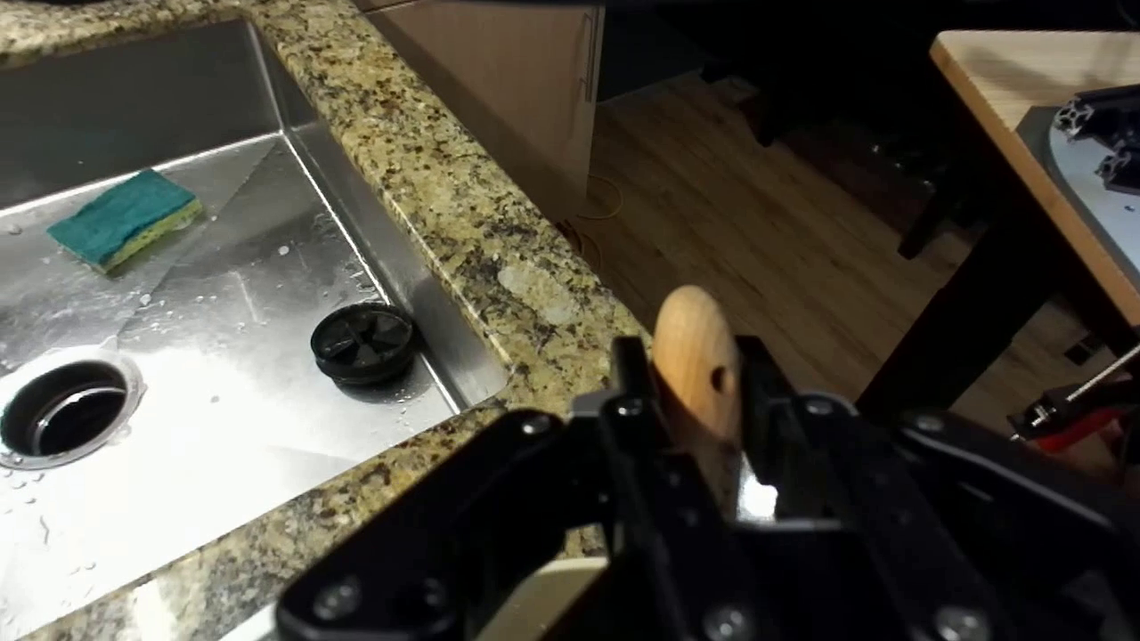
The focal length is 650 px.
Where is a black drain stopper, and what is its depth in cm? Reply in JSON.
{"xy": [362, 336], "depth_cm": 56.1}
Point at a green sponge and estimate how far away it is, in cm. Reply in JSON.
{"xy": [144, 207], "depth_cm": 63.8}
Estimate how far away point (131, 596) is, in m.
0.302
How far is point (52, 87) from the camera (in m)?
0.594
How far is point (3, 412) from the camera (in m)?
0.527
